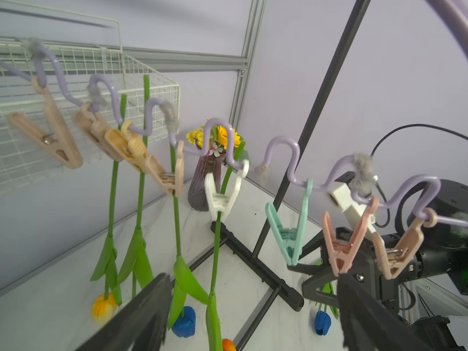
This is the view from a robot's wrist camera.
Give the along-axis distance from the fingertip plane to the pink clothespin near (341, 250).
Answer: About 3.3 inches.
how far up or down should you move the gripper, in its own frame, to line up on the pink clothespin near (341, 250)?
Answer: Down: 2.8 inches.
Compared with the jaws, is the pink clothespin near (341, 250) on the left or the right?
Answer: Right.
